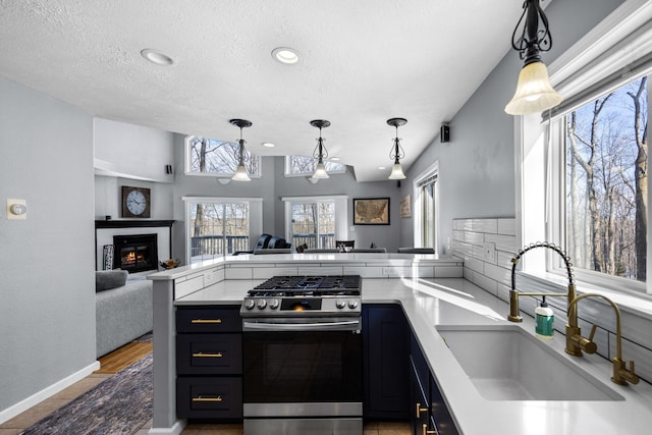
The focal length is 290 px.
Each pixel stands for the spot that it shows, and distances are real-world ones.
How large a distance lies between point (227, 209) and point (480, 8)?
23.5 ft

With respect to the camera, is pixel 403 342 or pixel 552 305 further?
pixel 403 342

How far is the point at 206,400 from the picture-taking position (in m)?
1.79

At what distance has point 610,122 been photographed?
1.13m

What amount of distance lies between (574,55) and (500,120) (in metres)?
0.61

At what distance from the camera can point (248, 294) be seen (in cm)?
179

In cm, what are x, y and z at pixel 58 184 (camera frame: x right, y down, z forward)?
(-214, -26, 232)

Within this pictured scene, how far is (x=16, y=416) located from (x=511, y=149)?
11.9 ft

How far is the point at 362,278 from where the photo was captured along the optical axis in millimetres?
2379

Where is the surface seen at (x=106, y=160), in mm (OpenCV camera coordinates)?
(-4202, -1092, 5551)

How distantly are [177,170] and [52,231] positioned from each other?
18.5 feet

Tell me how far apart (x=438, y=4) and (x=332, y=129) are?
1.78 meters

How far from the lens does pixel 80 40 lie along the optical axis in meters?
1.50

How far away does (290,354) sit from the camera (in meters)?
1.71

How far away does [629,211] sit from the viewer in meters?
1.05

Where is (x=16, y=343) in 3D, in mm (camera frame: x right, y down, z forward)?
(-2161, 883, 2027)

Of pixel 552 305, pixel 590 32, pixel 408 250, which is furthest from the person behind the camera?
pixel 408 250

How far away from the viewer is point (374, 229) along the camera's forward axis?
7.34 m

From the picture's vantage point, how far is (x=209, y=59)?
1.67 meters

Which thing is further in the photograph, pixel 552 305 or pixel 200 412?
pixel 200 412

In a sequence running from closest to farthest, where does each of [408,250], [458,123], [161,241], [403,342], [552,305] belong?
[552,305] → [403,342] → [458,123] → [408,250] → [161,241]

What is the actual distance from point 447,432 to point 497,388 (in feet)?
1.73

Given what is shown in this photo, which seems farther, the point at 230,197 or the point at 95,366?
the point at 230,197
